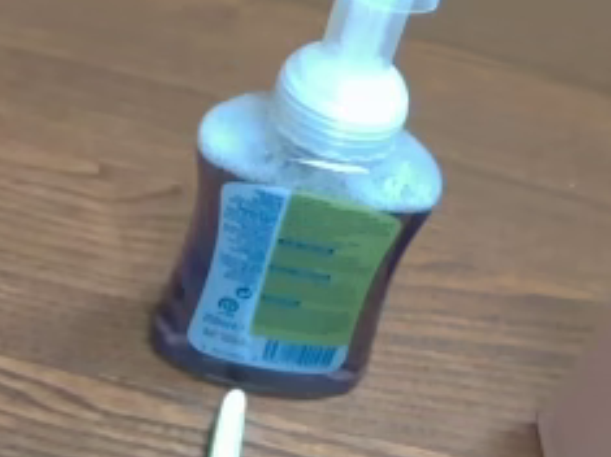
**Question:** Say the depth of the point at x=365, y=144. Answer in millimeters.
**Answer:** Approx. 255 millimeters

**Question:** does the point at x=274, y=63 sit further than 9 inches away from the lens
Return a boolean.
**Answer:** True

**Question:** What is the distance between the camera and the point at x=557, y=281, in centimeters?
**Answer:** Approx. 41.9 centimeters

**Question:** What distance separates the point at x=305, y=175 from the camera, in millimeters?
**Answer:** Approx. 256 millimeters

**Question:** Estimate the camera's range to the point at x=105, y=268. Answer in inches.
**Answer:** Approx. 13.6 inches

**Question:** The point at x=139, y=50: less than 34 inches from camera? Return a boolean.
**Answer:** True

